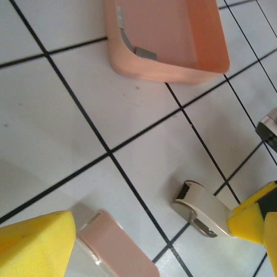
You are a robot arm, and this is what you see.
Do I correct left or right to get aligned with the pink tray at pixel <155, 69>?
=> Left.
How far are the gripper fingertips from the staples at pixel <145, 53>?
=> ~196 mm.
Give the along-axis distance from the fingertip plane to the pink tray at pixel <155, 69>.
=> ~153 mm.
